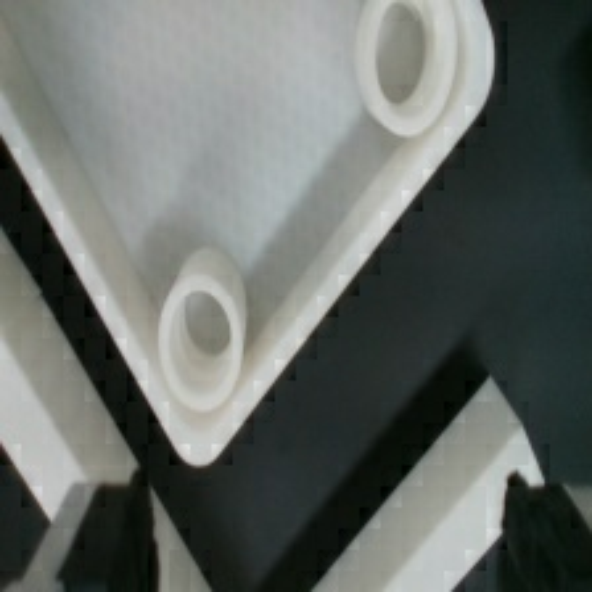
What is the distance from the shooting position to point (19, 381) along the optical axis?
0.17m

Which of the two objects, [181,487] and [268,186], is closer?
[268,186]

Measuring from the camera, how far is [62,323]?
19.0 centimetres

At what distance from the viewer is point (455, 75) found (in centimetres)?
14.9

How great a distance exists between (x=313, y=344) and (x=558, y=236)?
11.8 centimetres

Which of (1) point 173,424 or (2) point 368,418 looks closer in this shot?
(1) point 173,424

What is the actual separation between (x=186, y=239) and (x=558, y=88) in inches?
6.62

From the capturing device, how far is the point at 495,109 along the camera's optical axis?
7.23 inches

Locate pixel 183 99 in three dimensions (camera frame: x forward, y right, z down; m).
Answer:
(0.176, -0.049, -0.045)

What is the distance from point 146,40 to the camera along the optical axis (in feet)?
0.56

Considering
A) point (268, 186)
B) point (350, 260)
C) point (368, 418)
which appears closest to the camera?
point (350, 260)

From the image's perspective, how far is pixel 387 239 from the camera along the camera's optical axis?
0.19m

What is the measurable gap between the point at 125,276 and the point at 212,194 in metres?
0.04

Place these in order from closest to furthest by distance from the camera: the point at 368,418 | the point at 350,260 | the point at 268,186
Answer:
the point at 350,260
the point at 268,186
the point at 368,418

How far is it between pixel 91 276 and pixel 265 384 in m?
0.07

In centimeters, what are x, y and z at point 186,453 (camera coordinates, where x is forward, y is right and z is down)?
(17.6, -4.8, 3.8)

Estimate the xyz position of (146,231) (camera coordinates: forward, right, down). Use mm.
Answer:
(185, -68, -15)

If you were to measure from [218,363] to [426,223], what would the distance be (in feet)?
0.33

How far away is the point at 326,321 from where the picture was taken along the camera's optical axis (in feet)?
0.65

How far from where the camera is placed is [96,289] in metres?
0.17

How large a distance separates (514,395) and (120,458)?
0.19 m

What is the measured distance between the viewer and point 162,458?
8.04 inches
